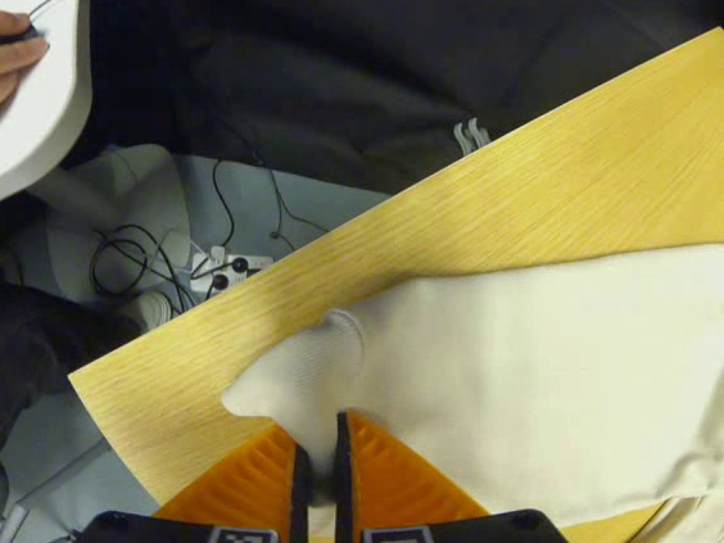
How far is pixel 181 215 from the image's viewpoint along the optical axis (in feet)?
3.694

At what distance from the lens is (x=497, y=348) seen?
0.163m

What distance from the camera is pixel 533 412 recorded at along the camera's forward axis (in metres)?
0.158

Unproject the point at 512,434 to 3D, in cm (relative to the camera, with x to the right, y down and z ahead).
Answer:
(6.5, 7.9, 15.4)

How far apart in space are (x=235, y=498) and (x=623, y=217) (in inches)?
8.86

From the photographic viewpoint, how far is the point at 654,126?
0.683 feet

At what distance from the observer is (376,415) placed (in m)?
0.149

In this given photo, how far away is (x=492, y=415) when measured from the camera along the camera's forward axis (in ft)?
0.510

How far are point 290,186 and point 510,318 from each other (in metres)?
1.079

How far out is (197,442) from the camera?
0.488 feet

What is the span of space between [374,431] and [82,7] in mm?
314

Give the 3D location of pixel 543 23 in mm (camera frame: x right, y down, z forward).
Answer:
(334, -487, 549)

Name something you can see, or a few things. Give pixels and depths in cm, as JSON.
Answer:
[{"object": "pale wooden table", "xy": [539, 179], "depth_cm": 18.7}]

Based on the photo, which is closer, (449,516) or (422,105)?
(449,516)

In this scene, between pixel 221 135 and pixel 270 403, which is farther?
pixel 221 135

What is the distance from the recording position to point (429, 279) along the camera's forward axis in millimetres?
166

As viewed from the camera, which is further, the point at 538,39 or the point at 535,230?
the point at 538,39

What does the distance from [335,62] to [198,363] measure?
79.7 centimetres
